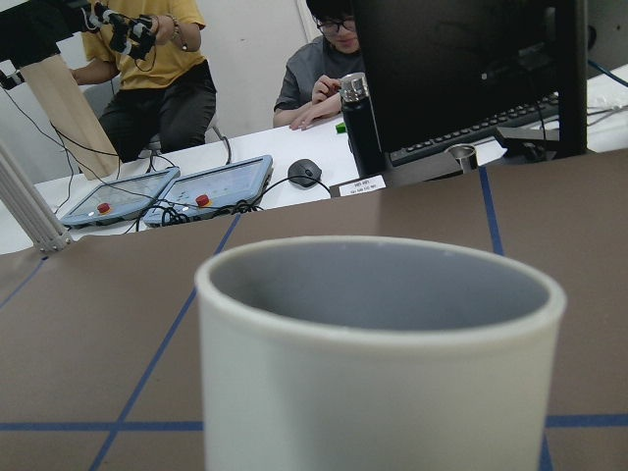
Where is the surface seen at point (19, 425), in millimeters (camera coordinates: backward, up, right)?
(-520, -221, -341)

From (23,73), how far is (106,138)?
0.302m

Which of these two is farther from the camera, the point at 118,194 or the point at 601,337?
the point at 118,194

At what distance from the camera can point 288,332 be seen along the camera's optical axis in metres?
0.067

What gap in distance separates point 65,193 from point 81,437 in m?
1.277

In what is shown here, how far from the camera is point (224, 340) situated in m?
0.077

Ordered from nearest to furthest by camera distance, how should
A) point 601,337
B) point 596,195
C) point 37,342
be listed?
1. point 601,337
2. point 596,195
3. point 37,342

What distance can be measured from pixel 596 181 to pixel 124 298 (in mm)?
667

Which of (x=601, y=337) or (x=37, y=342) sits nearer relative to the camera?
(x=601, y=337)

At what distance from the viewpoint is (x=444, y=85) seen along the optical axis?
27.10 inches

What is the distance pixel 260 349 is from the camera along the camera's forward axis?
0.229ft

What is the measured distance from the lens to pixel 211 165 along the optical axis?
1.337 m

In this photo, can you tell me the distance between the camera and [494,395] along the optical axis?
69 millimetres

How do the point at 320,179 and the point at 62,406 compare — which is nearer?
the point at 62,406

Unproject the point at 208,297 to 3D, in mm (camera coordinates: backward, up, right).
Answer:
(-88, -12, -21)

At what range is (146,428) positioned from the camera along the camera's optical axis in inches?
18.10

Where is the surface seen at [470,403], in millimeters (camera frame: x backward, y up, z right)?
(-67, -25, 23)

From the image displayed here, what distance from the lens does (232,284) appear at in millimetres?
122

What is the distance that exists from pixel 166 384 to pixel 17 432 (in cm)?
18.3

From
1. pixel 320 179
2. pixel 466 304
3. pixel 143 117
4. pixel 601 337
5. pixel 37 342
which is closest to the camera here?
pixel 466 304

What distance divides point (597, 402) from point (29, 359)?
66.9cm

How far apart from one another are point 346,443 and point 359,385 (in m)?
0.010

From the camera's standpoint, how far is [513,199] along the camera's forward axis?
0.587 metres
